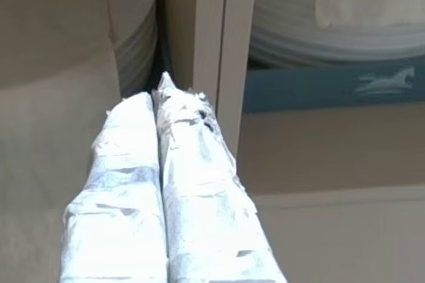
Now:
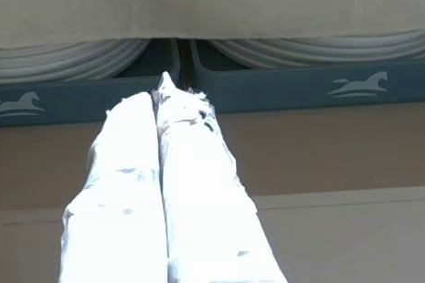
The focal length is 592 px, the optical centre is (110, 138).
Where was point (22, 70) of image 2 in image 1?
[408, 46]
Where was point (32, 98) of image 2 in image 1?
[407, 74]
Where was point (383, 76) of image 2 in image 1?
out of view
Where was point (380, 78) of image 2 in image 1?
out of view
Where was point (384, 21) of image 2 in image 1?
out of view
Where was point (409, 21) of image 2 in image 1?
out of view
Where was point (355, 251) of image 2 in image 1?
out of view
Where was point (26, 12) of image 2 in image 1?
out of view
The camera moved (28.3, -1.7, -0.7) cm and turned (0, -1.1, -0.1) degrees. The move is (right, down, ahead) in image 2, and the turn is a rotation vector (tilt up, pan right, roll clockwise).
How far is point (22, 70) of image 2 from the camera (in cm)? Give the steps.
Same point in image 1: (408, 46)
Lens distortion: small
Without the rotation = (408, 46) rotated by (0, 1.1, 0.1) degrees = (423, 46)
Parallax in x = 423 − 22 = 401 px
Pixels from centre = 423 − 110 = 313 px
Depth = (focal length × move right − pixels from centre × move ahead) / parallax = (592 × 28.3 − 313 × (-0.7)) / 401 = (16753.6 − (-219.1)) / 401 = 16972.7 / 401 = 42.3 cm
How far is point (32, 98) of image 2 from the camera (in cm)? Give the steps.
Same point in image 1: (407, 74)
Lens distortion: small
Without the rotation = (407, 74) rotated by (0, 1.1, 0.1) degrees = (421, 74)
Parallax in x = 421 − 32 = 389 px
Pixels from centre = 421 − 110 = 311 px
Depth = (focal length × move right − pixels from centre × move ahead) / parallax = (592 × 28.3 − 311 × (-0.7)) / 389 = (16753.6 − (-217.7)) / 389 = 16971.3 / 389 = 43.6 cm
